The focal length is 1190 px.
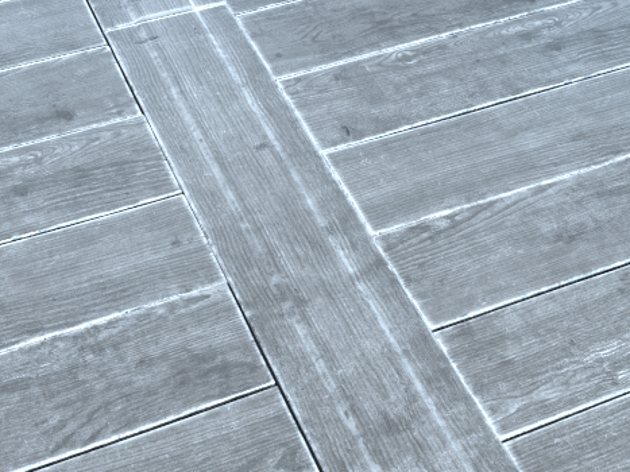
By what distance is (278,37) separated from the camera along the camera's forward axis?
6.14ft

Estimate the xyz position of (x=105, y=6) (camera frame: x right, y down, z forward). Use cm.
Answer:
(-34, -37, 191)

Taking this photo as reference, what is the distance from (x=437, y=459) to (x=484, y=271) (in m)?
0.30

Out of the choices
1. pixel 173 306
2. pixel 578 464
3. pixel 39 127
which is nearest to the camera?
pixel 578 464

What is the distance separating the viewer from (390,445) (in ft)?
4.51

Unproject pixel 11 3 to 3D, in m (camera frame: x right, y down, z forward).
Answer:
(-0.49, -0.38, 1.90)

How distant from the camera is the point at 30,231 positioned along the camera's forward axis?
158 cm

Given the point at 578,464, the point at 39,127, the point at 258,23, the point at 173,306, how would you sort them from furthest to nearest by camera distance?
1. the point at 258,23
2. the point at 39,127
3. the point at 173,306
4. the point at 578,464

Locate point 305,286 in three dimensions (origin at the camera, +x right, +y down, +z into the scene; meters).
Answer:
(-0.01, 0.06, 1.53)

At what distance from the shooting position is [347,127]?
5.70 ft

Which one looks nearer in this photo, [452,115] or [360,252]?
[360,252]

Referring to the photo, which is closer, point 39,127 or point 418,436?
point 418,436

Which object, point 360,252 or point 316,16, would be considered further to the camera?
point 316,16

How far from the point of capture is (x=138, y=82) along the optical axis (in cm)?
178

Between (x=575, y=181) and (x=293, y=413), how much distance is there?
0.56 m

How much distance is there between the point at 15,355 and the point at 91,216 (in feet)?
0.79

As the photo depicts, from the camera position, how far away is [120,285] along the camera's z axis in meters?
1.52

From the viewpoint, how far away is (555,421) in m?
1.42

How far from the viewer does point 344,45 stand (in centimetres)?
187

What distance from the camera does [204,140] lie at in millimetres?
1699

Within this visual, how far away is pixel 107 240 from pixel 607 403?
2.20 feet

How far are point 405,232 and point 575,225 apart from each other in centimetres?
24

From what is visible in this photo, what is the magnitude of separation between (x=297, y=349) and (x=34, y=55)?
2.25ft
